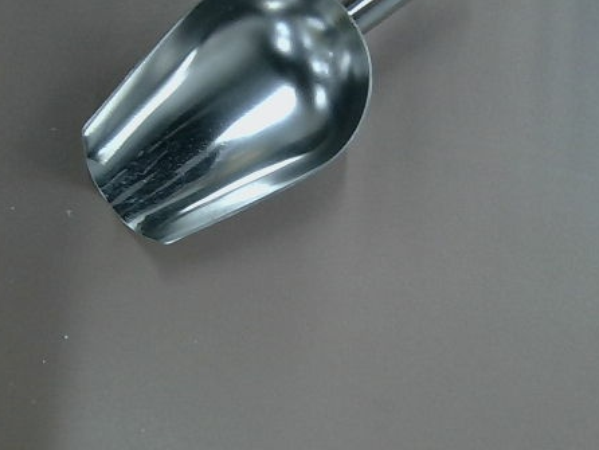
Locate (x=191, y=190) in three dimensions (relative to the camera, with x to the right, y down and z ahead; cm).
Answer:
(-5.3, -1.7, 30.2)

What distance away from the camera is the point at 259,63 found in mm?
304

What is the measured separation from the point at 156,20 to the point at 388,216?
0.161 m

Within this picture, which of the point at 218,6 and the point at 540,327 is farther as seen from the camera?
the point at 540,327

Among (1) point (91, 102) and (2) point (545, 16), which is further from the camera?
(2) point (545, 16)

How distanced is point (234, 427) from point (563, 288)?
19.7 centimetres

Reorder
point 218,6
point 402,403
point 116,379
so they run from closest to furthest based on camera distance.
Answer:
point 218,6 < point 116,379 < point 402,403

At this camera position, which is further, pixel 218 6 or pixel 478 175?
pixel 478 175

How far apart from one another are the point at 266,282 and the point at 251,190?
55 mm

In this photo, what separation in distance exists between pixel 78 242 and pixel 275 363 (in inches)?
4.73

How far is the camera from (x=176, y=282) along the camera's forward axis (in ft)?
1.049

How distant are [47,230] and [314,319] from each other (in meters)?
0.146

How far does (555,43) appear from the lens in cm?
35.9

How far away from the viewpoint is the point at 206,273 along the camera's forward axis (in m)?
0.322

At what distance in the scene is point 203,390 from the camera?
321 millimetres

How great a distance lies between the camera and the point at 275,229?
0.329 meters

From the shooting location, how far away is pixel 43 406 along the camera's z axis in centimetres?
30.7

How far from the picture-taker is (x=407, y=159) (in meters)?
0.342

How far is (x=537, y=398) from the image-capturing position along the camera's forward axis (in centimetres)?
35.2

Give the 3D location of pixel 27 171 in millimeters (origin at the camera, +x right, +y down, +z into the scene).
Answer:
(-138, -27, 309)

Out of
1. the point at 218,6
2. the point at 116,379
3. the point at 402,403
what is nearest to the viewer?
the point at 218,6

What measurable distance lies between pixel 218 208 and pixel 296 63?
0.082m

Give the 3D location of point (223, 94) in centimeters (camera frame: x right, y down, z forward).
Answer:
(-3.7, -6.4, 30.1)
